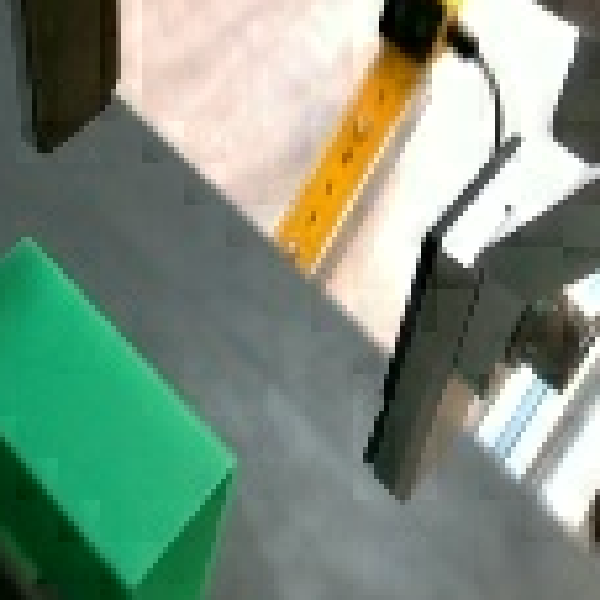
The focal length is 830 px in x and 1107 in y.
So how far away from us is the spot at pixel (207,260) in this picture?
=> 517 millimeters
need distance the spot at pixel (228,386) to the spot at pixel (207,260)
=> 73 millimeters
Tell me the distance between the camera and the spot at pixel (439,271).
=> 110 millimeters
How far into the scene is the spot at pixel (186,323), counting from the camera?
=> 488 millimeters
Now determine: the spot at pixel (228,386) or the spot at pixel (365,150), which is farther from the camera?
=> the spot at pixel (365,150)
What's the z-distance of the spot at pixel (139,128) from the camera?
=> 560 millimeters
